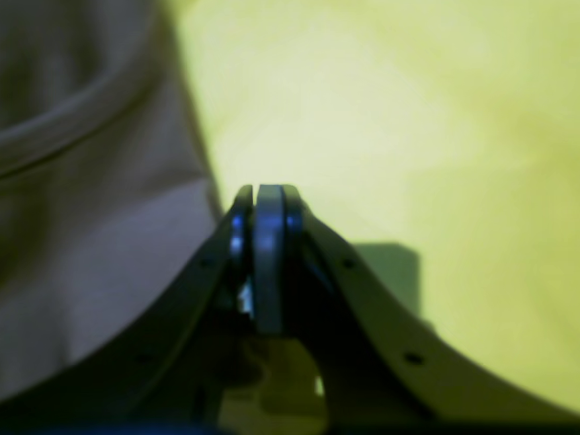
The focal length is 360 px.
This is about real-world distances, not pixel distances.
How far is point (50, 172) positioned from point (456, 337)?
0.169m

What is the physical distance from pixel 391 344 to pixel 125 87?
0.438 feet

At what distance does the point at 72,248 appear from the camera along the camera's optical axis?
144 millimetres

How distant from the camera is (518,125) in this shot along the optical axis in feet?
0.429

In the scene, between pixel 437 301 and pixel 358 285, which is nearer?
pixel 358 285

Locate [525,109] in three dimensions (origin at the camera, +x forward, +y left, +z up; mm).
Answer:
(131, -82, 38)

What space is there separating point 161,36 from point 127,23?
1.5 centimetres

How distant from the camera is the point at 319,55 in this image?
0.135 meters

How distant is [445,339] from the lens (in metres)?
0.132

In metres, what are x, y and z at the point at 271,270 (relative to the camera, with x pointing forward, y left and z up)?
(0.094, 0.005, -0.014)

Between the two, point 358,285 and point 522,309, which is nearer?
point 358,285

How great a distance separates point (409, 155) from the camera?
133mm

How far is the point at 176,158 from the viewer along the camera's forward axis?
0.139 metres

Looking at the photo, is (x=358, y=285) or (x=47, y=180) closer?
(x=358, y=285)

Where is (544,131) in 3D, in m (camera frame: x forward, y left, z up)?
(0.130, -0.088, 0.030)

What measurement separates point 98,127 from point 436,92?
0.423 feet

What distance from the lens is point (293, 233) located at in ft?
0.315

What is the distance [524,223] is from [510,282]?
0.070ft

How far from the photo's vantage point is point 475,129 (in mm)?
132

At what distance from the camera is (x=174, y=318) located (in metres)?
0.066

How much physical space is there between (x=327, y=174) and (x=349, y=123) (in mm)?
20
